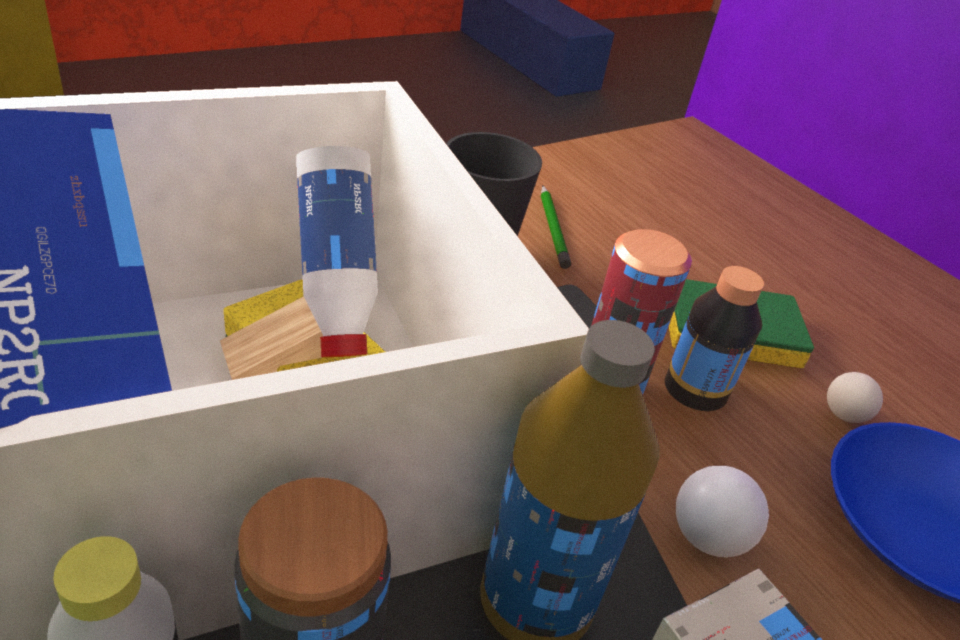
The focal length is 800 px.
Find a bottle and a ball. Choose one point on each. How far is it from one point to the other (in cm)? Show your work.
Bottle: at (572, 491), depth ≈ 36.3 cm
Ball: at (722, 511), depth ≈ 48.4 cm
Difference across the image ≈ 11.1 cm
Depth difference = 48.4 - 36.3 = 12.1 cm
Distance = sqrt(difference across the image^2 + depth difference^2) = sqrt(11.1^2 + 12.1^2) = 16.4 cm
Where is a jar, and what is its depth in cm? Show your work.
Position in the image: (313, 564)
Edges: (235, 558), (390, 558)
Size in the image = 390 - 235 = 155 px
Physical size ≈ 6.2 cm
Depth = focal length * physical size / size in the image = 800 * 6.2 / 155 = 32.0 cm
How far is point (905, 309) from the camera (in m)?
0.773
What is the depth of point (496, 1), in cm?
291.6
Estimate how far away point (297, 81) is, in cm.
260.0
